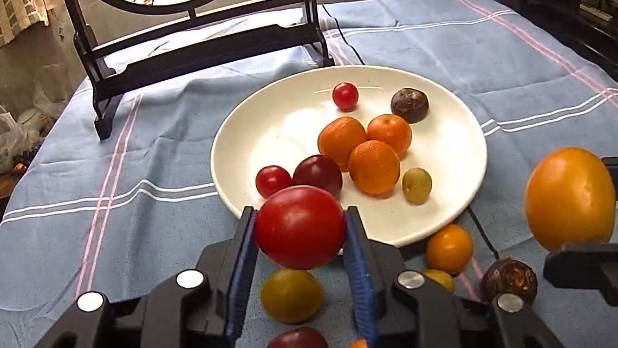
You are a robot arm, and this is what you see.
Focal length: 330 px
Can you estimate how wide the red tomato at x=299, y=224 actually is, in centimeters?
Around 3.0 cm, I'd say.
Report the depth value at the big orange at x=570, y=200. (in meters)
Estimated at 0.076 m.
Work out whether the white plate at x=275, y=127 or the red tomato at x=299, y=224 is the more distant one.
The white plate is further away.
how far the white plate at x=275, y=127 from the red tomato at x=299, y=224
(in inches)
roughly 10.4 in
